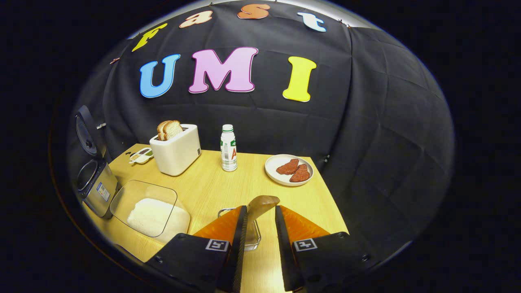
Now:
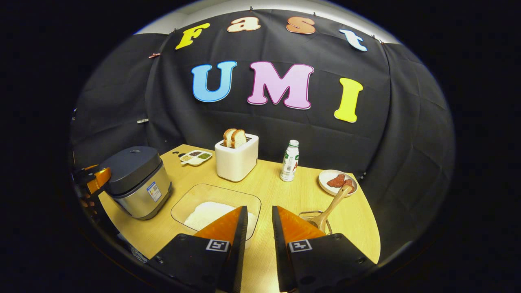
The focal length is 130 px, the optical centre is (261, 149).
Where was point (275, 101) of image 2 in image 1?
[216, 87]
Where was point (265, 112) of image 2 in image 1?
[208, 99]
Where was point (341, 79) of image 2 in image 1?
[290, 58]
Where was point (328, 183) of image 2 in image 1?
[277, 170]
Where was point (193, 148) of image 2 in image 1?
[144, 146]
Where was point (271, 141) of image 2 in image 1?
[216, 129]
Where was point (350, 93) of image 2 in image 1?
[301, 71]
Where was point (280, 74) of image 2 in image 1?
[221, 59]
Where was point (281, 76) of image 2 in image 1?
[222, 61]
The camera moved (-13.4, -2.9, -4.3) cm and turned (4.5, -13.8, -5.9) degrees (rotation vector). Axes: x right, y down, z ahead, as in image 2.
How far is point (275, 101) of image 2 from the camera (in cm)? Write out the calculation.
Same point in image 1: (216, 87)
Lens distortion: too large to triangulate
Depth by eye ≈ 67.9 cm
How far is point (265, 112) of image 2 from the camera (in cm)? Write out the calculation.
Same point in image 1: (208, 99)
Lens distortion: too large to triangulate
Depth by eye ≈ 71.4 cm
